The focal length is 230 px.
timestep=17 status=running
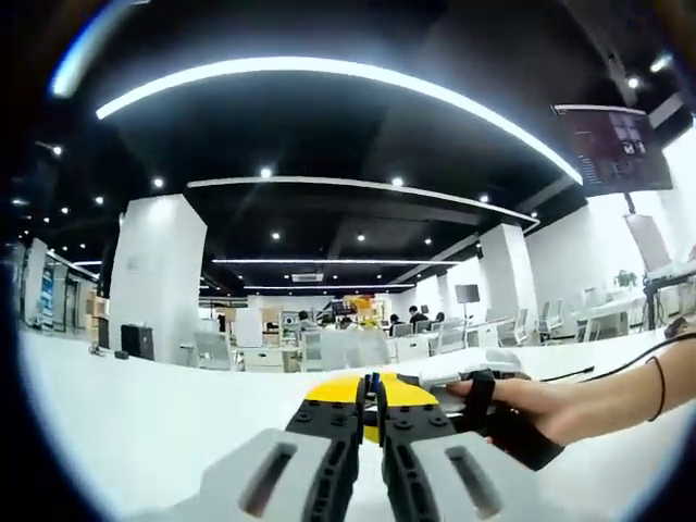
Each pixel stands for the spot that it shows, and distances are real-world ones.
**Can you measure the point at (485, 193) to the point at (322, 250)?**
Approx. 371 centimetres

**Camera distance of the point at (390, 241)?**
Approx. 519 centimetres

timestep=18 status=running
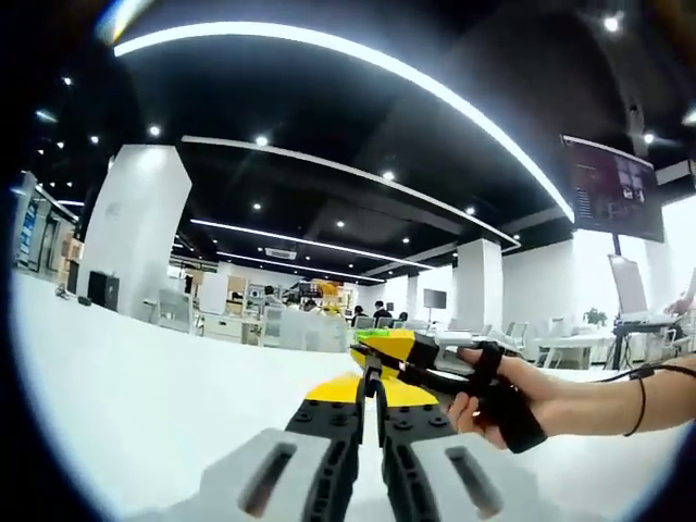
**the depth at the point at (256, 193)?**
Approx. 363 centimetres

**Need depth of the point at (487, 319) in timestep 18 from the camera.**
Approx. 373 centimetres

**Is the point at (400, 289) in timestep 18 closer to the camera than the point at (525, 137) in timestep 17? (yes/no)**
No

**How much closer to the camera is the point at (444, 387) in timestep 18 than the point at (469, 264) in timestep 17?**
603 centimetres

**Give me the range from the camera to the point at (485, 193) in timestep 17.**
Approx. 344 centimetres

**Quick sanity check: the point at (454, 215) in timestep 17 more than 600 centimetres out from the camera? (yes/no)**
No

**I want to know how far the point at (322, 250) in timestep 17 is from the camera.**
Approx. 529 centimetres

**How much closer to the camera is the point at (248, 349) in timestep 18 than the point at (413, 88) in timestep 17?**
57 centimetres

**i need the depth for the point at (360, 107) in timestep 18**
Approx. 204 centimetres

